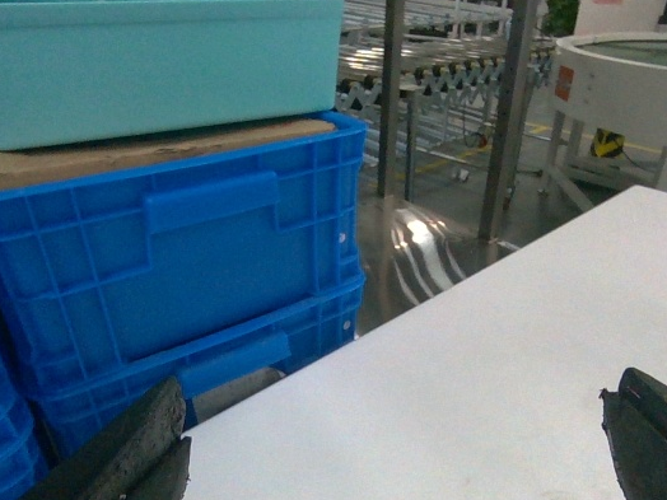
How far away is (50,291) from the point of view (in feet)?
1.200

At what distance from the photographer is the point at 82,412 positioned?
1.332 ft

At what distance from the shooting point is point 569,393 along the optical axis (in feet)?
1.460

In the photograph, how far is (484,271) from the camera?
648 millimetres

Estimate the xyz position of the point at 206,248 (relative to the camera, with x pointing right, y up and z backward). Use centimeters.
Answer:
(-10.2, 0.1, -42.1)

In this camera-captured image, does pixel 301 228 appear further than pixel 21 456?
Yes

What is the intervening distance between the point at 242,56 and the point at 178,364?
270 millimetres

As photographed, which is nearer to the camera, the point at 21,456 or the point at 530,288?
the point at 21,456

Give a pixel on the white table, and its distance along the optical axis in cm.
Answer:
(508,384), 45.7 cm

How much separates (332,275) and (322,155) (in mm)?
124

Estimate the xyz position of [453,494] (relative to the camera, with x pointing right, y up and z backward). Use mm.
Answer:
(85, -174, -352)

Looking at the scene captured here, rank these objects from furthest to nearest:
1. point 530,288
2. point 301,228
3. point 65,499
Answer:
point 530,288, point 301,228, point 65,499

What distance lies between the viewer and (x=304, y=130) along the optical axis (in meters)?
0.480

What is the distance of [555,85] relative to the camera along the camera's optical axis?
2.064m

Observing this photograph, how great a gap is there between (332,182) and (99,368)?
24.7cm

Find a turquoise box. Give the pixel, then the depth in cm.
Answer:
(141, 51), 41.3 cm

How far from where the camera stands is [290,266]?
0.481 metres

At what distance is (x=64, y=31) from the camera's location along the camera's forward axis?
38.4 centimetres

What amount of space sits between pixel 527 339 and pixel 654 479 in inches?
18.24
